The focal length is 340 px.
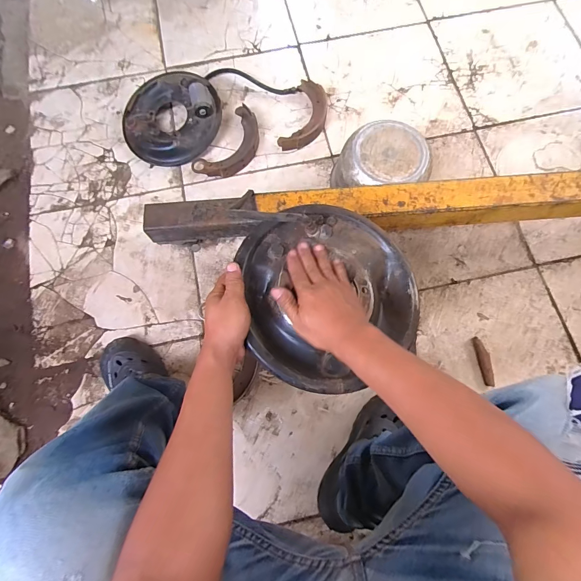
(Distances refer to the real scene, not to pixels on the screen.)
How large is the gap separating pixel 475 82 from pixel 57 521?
4.173 ft

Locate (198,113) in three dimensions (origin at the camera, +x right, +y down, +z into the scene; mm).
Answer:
(-239, -455, 862)

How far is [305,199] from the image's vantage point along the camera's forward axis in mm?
688

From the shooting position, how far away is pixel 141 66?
96.4cm

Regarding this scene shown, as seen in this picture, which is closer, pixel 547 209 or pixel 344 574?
pixel 344 574

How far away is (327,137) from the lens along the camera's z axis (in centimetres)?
91.7

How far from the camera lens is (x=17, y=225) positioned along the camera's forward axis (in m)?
0.798

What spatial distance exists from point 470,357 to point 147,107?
1021 millimetres

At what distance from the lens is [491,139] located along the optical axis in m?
0.931

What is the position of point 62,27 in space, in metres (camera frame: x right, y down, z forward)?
(-0.671, -0.770, 0.971)

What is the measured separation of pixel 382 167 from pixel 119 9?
978mm

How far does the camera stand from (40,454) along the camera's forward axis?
1.100ft

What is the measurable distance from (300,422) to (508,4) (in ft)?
4.467

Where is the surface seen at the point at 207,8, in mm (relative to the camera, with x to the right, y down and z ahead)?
(-258, -865, 1035)

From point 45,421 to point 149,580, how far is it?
0.611 metres

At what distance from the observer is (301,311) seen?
1.398 feet

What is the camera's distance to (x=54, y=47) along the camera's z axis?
3.137 feet

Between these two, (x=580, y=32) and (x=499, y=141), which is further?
(x=580, y=32)

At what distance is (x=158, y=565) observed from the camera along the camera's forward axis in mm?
255

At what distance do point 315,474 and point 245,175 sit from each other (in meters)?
0.725

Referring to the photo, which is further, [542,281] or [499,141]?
[499,141]

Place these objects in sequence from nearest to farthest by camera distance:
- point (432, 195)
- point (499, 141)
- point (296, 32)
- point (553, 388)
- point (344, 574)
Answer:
point (344, 574) → point (553, 388) → point (432, 195) → point (499, 141) → point (296, 32)

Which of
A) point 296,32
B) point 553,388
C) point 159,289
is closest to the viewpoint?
point 553,388
